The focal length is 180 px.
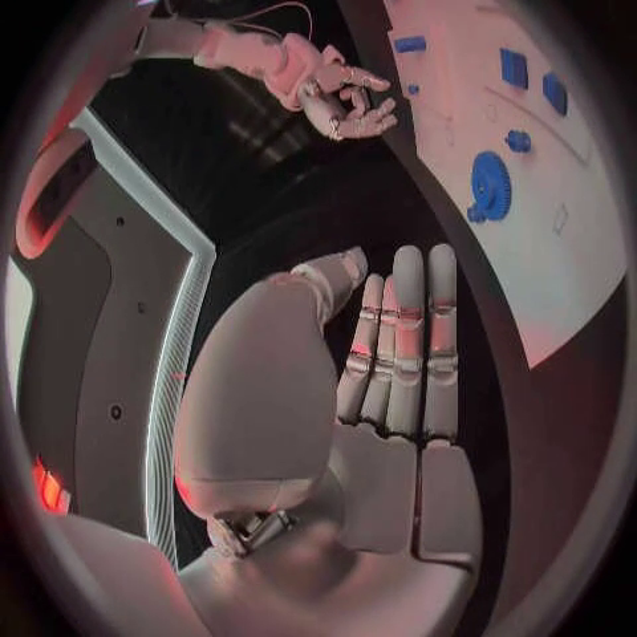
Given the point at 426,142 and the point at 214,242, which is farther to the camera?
the point at 214,242

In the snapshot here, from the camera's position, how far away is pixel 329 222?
33.61 inches

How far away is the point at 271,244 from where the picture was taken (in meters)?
1.05

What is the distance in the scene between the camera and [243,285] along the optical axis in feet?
3.45

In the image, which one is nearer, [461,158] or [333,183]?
[461,158]

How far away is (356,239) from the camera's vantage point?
73.3 centimetres

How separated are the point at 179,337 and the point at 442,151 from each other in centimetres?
163.6

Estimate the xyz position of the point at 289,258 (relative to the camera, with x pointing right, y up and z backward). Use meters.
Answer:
(-0.162, 0.253, -0.913)

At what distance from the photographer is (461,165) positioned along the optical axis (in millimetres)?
161

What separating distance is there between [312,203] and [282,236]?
0.791 ft

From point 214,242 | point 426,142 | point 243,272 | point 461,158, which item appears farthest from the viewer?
point 214,242

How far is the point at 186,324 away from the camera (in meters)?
1.20

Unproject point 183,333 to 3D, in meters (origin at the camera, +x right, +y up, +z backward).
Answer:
(-1.077, -0.096, -1.170)

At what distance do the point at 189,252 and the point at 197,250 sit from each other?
0.08 metres

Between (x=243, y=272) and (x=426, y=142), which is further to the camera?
(x=243, y=272)

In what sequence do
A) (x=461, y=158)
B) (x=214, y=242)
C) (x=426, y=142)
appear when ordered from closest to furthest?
(x=461, y=158)
(x=426, y=142)
(x=214, y=242)

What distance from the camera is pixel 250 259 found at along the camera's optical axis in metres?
1.12

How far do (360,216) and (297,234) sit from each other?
14.12 inches

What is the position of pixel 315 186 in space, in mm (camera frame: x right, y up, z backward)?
(-36, 662, -1013)

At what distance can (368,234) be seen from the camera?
2.328 ft

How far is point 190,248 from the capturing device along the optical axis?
1412 millimetres

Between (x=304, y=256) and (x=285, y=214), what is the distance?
0.41 m

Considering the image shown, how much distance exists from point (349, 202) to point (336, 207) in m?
0.07
